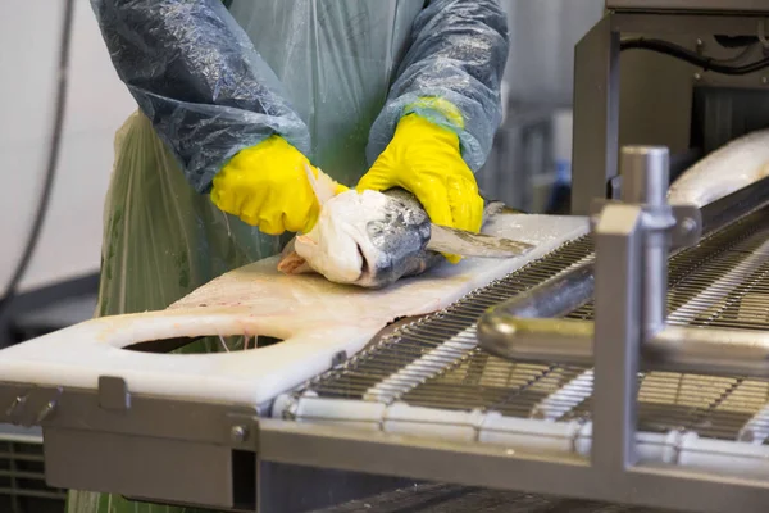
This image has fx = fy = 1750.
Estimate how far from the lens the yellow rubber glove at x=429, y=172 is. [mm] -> 2251
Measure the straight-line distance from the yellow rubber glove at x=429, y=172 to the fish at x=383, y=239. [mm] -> 177
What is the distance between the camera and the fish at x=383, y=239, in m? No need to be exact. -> 2.11
